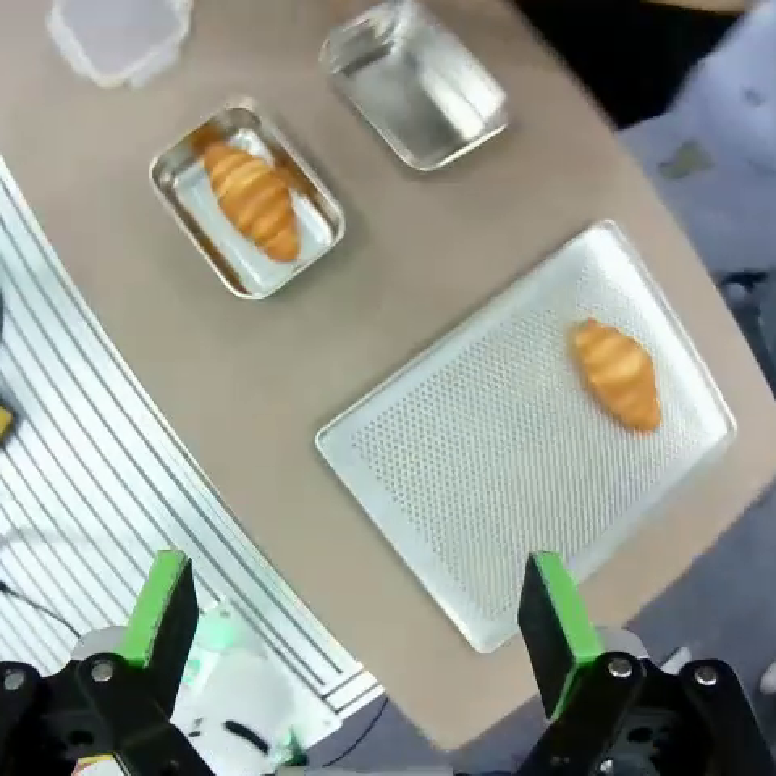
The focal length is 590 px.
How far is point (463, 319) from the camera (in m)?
0.59
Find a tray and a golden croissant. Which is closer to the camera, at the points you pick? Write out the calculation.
Tray: pixel (479, 456), depth ≈ 59.7 cm
Golden croissant: pixel (253, 194), depth ≈ 53.4 cm
Compare the depths: 53.4 < 59.7
Answer: golden croissant
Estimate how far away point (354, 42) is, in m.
0.55
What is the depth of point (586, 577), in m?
0.60
